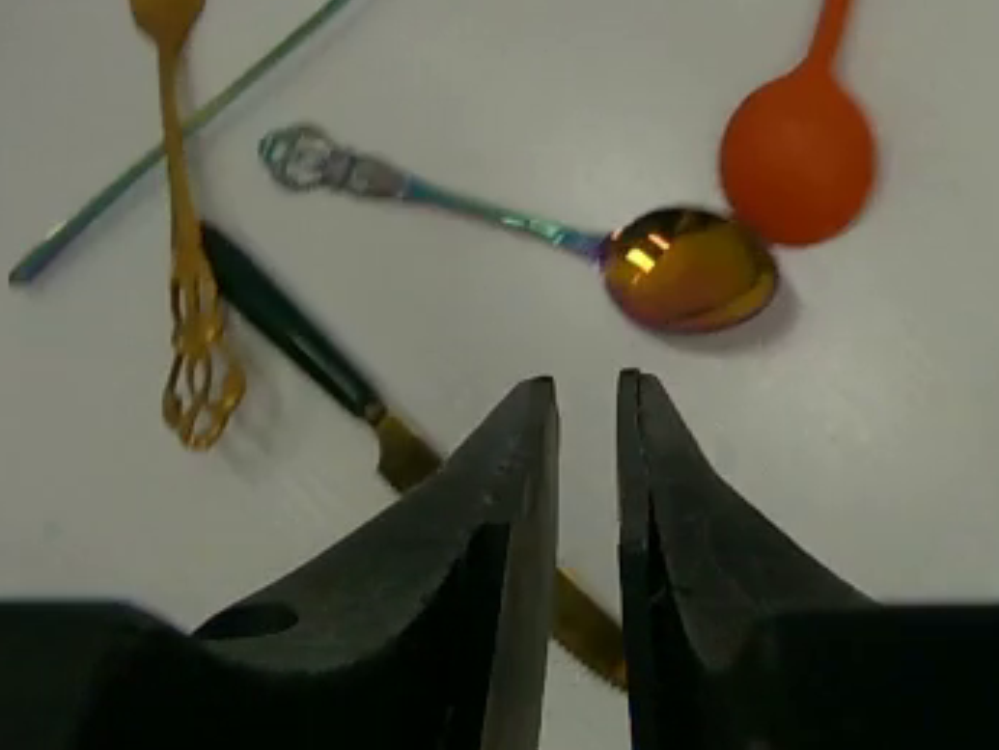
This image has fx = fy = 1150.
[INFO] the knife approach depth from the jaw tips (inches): 1.3
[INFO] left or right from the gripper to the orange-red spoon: right
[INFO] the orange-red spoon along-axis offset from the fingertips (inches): 5.2
